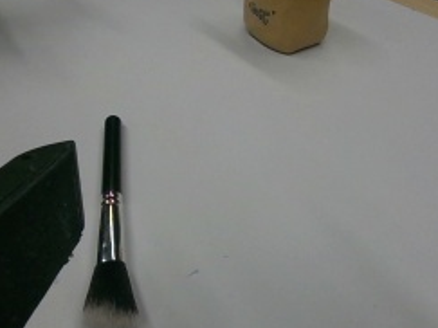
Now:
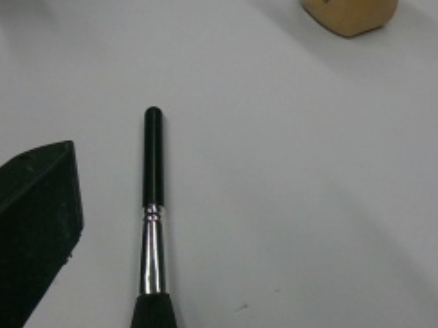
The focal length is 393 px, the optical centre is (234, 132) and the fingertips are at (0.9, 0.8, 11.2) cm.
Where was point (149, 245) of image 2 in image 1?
[106, 223]
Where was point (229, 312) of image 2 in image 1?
[183, 277]
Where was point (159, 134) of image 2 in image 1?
[117, 138]
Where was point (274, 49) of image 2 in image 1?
[223, 67]
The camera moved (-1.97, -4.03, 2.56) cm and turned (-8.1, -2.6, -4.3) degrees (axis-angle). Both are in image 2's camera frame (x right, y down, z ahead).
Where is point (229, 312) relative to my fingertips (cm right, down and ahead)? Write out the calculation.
Same point in image 1: (183, 277)
Lens distortion: small
With the camera's turn undone = (183, 277) rotated by (8.1, 2.6, 4.3) degrees = (195, 213)
Shift in y = 213 - 312 = -99 px
Pixels from centre = 213 - 132 = 81 px
Depth = (focal length * move down - pixels from centre * move ahead) / shift = (393 * (-4.03) - 81 * 2.56) / (-99) = (-1583.79 - 207.36) / (-99) = -1791.15 / (-99) = 18.1 cm
Right of the camera = (x - centre x) * depth / focal length = (229 - 234) * 18.1 / 393 = -0.2 cm
Down from the camera = (y - centre y) * depth / focal length = (312 - 132) * 18.1 / 393 = 8.3 cm
From the fingertips = (right, down, depth) - fingertips = (-0.2, 8.3, 18.1) - (0.9, 0.8, 11.2) = (-1.1, 7.5, 6.9) cm
Between the fingers? no
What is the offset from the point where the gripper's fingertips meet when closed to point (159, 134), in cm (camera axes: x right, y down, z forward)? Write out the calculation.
Same point in image 1: (117, 138)
Lens distortion: small
With the camera's turn undone = (117, 138) rotated by (8.1, 2.6, 4.3) degrees = (137, 74)
Shift in y = 74 - 134 = -60 px
Pixels from centre = 74 - 132 = -58 px
Depth = (focal length * move down - pixels from centre * move ahead) / shift = (393 * (-4.03) - (-58) * 2.56) / (-60) = (-1583.79 - (-148.48)) / (-60) = -1435.31 / (-60) = 23.9 cm
Right of the camera = (x - centre x) * depth / focal length = (159 - 234) * 23.9 / 393 = -4.6 cm
Down from the camera = (y - centre y) * depth / focal length = (134 - 132) * 23.9 / 393 = 0.1 cm
From the fingertips = (right, down, depth) - fingertips = (-4.6, 0.1, 23.9) - (0.9, 0.8, 11.2) = (-5.5, -0.7, 12.7) cm
Between the fingers? no
